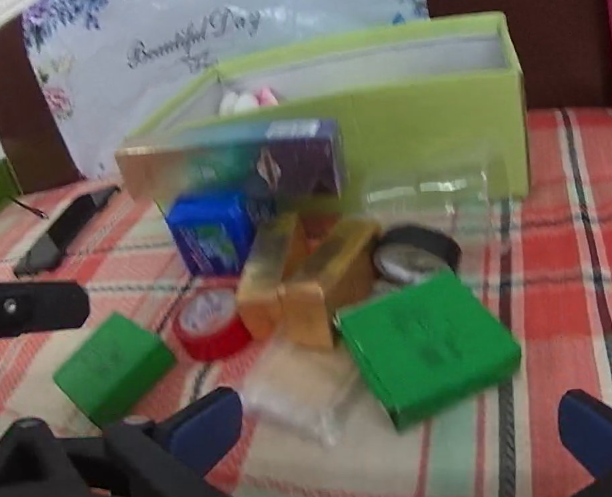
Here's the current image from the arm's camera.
<question>What is the Euclidean distance between the spot at pixel (x=489, y=106) and the gold boxes at pixel (x=303, y=273)? No need to be exact.</question>
<answer>The straight-line distance between the spot at pixel (x=489, y=106) and the gold boxes at pixel (x=303, y=273) is 140 millimetres.</answer>
<question>am i right that the green box at pixel (x=436, y=105) is further from camera than the spot at pixel (x=271, y=438)</question>
<answer>Yes</answer>
<question>depth of the gold boxes at pixel (x=303, y=273)
No need to be exact.</question>
<answer>The camera is separated from the gold boxes at pixel (x=303, y=273) by 233 millimetres.</answer>
<question>Please identify which of the spot at pixel (x=210, y=91) and the spot at pixel (x=253, y=199) is nearest the camera.</question>
<answer>Between the spot at pixel (x=210, y=91) and the spot at pixel (x=253, y=199), the one closer to the camera is the spot at pixel (x=253, y=199).</answer>
<question>How far away does the spot at pixel (x=433, y=395) sit from the point where this was shot? No need to be exact.</question>
<answer>The picture puts the spot at pixel (x=433, y=395) at a depth of 182 millimetres.</answer>
<question>Depth estimate for the spot at pixel (x=117, y=187), please. No need to be exact.</question>
<answer>The picture puts the spot at pixel (x=117, y=187) at a depth of 519 millimetres.</answer>
<question>Determine whether the spot at pixel (x=196, y=240) is positioned at a distance of less than 200 millimetres from the camera.</question>
<answer>No</answer>
